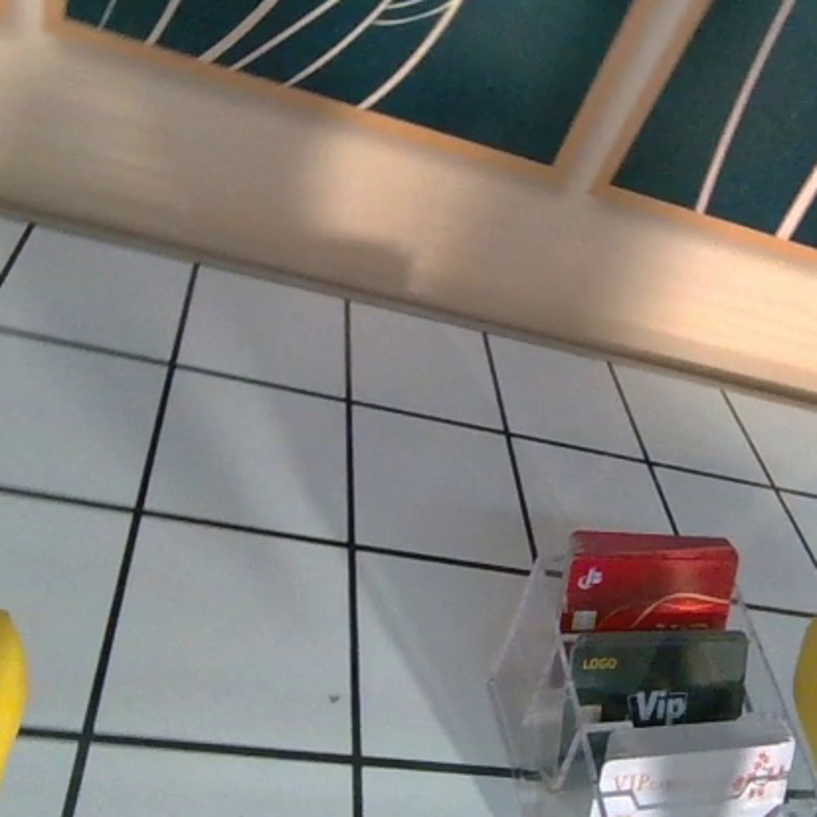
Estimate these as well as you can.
Q1. Does the red VIP credit card at 632,582 measure less than 0.023 m from side to side? (yes/no)
A1. No.

Q2. What distance separates the red VIP credit card at 632,582 from the camera?
A2. Approximately 0.321 m.

